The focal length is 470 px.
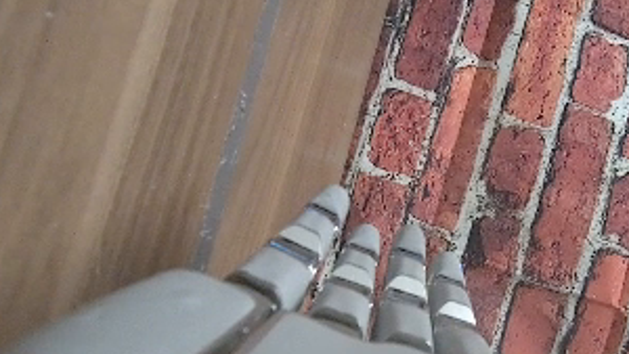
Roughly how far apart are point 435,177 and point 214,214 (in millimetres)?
319

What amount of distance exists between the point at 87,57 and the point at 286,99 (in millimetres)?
164

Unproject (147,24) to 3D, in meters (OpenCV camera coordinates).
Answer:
(-0.052, -0.046, 0.186)

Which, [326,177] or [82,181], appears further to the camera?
[326,177]

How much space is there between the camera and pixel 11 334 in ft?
0.522

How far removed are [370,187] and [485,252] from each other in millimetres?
147

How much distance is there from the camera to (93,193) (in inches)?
7.00

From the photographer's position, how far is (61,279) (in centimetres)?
17.2

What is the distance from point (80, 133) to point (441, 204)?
1.341ft

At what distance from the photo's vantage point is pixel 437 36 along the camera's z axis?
0.540m

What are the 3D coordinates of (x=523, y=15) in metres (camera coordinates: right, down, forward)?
(0.242, -0.175, 0.522)

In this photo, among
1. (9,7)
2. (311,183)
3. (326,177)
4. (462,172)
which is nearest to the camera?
(9,7)

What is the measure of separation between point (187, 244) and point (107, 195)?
0.062m

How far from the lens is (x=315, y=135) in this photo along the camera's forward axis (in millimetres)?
393

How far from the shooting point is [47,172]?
0.523ft

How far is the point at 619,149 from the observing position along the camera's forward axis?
0.469 m

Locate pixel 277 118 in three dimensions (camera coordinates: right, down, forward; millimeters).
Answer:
(-18, -32, 311)

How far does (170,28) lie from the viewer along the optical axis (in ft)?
0.645

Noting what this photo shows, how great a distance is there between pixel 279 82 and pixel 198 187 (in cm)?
9.1

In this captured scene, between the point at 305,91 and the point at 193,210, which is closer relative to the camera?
the point at 193,210

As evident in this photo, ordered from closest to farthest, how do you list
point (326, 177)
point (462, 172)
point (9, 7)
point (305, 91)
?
1. point (9, 7)
2. point (305, 91)
3. point (326, 177)
4. point (462, 172)

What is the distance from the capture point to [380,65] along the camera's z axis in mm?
545

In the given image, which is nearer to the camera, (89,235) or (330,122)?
(89,235)
